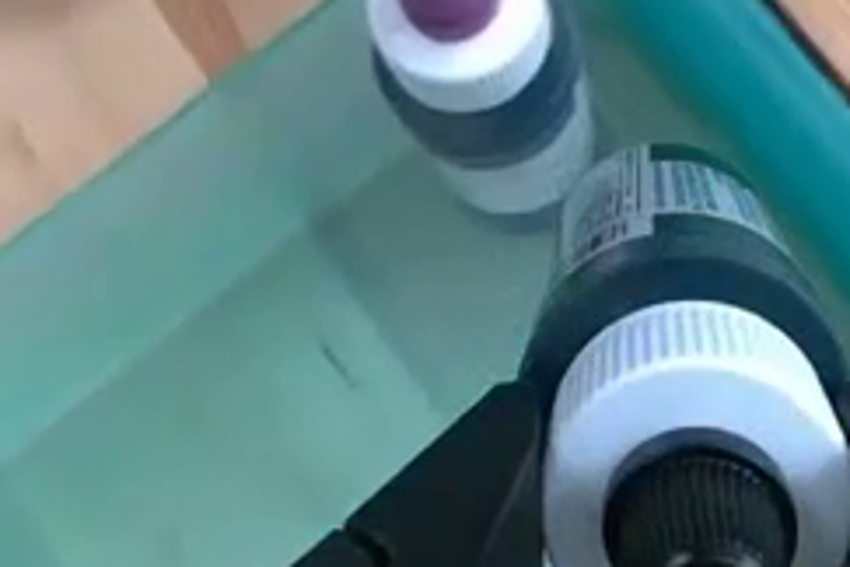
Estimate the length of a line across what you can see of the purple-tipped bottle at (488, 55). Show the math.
Physical span ≈ 3.1 cm
Endpoints: (389, 106), (558, 21)
Span in the image = sqrt((558 - 389)^2 + (106 - 21)^2) = 189 px
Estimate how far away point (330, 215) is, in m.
0.27
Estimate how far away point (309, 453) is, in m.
0.26
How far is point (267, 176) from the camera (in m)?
0.25
